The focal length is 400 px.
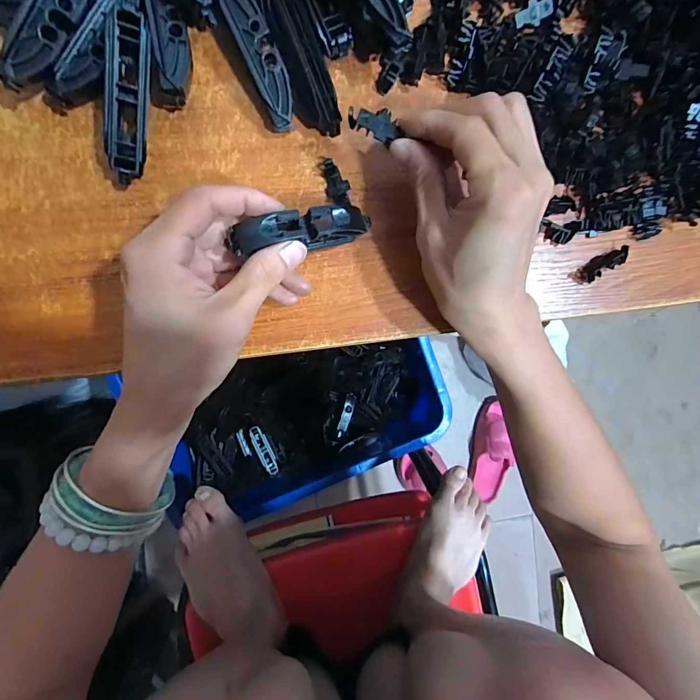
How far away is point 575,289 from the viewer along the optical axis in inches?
10.23

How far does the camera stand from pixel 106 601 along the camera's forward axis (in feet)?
0.797

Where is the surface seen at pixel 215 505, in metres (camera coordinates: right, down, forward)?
(-0.155, 0.181, 0.464)

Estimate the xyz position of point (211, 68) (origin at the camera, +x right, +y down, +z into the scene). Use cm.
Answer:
(-7.8, -16.0, 22.8)

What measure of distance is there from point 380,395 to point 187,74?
1.527ft

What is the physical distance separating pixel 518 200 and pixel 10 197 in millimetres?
263

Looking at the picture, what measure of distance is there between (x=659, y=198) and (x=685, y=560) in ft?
3.861

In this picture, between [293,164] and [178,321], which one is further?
[293,164]

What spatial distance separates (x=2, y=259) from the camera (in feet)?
0.734

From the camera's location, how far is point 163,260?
17.2 centimetres

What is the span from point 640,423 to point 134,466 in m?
1.154

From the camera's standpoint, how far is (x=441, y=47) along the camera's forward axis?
230 millimetres

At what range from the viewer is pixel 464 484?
1.547 ft

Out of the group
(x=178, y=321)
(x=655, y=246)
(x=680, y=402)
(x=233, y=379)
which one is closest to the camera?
(x=178, y=321)

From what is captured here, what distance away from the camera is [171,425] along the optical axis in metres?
0.187

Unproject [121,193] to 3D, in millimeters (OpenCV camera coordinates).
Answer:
(-129, -89, 229)

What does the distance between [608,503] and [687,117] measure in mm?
246

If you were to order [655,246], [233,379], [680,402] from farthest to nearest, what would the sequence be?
[680,402], [233,379], [655,246]

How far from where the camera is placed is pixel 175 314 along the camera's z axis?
173mm

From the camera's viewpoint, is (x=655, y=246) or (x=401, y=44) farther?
(x=655, y=246)

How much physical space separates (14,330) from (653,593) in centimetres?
39.5

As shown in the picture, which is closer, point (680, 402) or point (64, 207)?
point (64, 207)

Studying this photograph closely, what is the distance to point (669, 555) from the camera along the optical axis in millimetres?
1017
